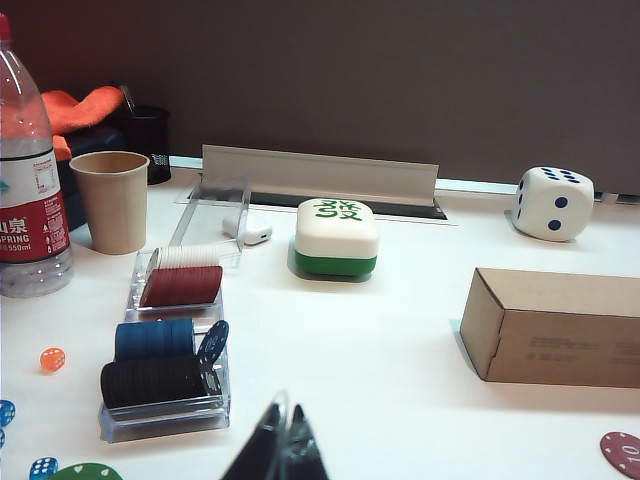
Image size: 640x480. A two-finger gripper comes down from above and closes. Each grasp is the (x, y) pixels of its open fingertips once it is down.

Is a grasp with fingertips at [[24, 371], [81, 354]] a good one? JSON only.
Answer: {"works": true}

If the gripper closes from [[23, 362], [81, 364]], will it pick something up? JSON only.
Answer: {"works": true}

